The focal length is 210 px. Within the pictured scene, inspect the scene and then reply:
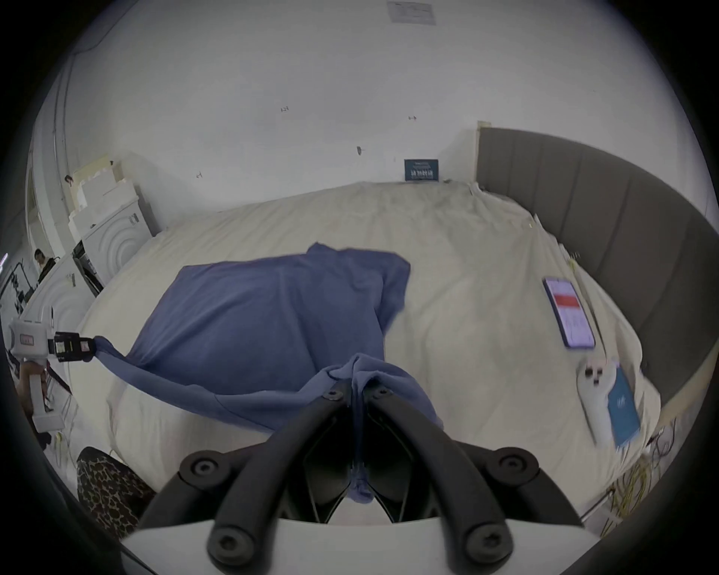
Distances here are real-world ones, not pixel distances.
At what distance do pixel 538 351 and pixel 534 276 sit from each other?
17.7 cm

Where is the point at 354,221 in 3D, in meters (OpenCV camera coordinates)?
(-0.016, -0.195, 0.600)

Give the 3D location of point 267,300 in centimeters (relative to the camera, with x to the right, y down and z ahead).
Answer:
(-17.6, 2.4, 37.9)

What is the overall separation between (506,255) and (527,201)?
1.015 ft

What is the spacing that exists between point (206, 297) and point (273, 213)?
482mm

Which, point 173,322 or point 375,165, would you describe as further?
point 375,165

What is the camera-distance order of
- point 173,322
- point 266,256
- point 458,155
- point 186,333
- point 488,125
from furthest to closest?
point 458,155 > point 488,125 > point 266,256 > point 173,322 > point 186,333

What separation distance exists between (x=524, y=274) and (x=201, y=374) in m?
0.62

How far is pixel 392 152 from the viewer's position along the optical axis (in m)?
0.90

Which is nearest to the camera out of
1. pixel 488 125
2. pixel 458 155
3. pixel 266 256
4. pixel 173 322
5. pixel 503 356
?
pixel 503 356

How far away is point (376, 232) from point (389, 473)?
512 millimetres

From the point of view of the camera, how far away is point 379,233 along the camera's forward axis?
0.52m

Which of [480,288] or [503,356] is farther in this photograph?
[480,288]

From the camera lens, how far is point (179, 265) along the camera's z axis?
0.55 m

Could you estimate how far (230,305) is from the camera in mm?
376

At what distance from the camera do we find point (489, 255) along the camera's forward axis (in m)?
0.40

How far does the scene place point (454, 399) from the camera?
0.22 m

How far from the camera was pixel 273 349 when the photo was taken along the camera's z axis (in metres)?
0.30

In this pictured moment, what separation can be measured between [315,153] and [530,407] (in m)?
1.18

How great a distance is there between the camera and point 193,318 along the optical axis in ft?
1.17

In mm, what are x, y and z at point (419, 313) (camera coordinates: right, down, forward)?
(93, 40, 324)

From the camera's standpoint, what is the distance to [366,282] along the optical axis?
36.5cm

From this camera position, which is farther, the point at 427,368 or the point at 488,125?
the point at 488,125
